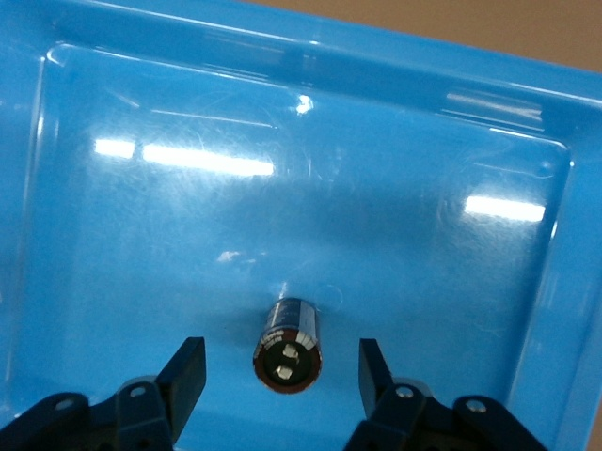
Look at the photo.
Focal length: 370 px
Q: How far sideways must you move the gripper to be aligned with the blue tray near x=212, y=159 in cm?
A: 3.9 centimeters left
Q: How far sideways must you move the gripper to be aligned with the capacitor near x=287, y=357 in cm?
A: 0.3 centimeters right
Q: The capacitor near x=287, y=357 relative to the end effector axis, up/down, as seen from the wrist camera in cm?
A: 0.7 centimeters up
Q: Please estimate how far the blue tray near x=212, y=159 lies ahead of the gripper tips along its pointing axis. In cm, please.
A: 3.9 centimeters
